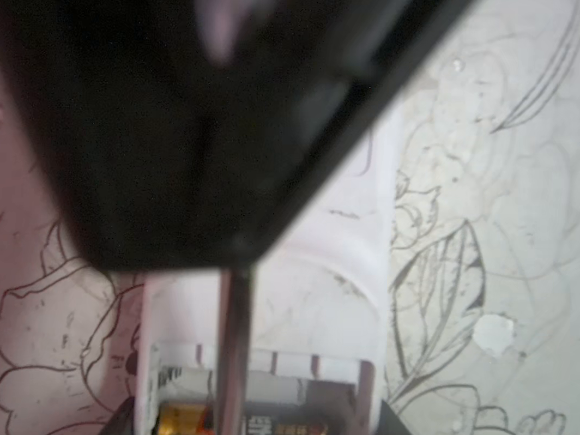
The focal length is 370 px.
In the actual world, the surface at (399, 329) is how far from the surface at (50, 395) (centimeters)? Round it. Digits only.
10
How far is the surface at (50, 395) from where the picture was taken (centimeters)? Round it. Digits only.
9
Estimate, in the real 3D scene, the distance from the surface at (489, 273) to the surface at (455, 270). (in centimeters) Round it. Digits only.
1
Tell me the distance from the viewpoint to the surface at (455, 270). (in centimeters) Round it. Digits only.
11
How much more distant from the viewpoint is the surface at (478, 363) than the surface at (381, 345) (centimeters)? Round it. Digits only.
3
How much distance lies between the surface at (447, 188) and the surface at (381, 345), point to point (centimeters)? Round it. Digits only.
5
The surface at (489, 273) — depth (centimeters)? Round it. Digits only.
11
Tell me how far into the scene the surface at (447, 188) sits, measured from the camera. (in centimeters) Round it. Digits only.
11
